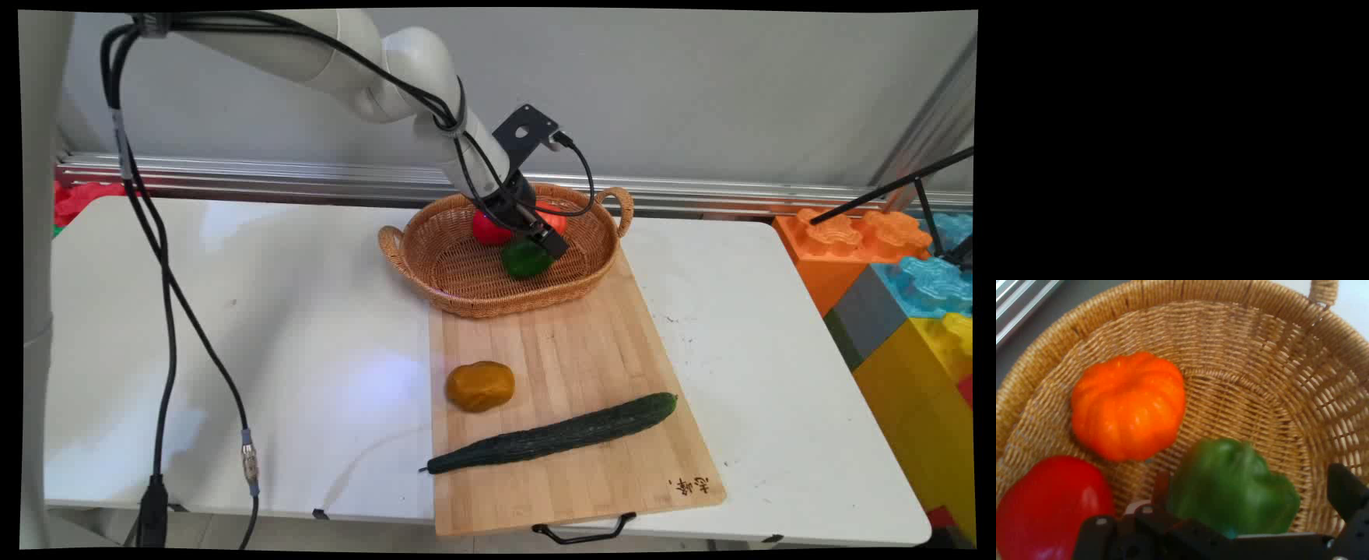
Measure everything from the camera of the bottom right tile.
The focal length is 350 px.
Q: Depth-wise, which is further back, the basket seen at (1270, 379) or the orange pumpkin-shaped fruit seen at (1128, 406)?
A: The basket is deeper.
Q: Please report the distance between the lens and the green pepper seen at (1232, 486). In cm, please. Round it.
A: Approximately 19 cm.
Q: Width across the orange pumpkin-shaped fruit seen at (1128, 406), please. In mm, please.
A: My estimate is 74 mm.
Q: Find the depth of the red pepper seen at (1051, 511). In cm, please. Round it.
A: About 20 cm from the camera.
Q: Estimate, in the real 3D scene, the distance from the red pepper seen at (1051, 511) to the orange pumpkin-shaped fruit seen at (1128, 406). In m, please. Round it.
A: ~0.07 m
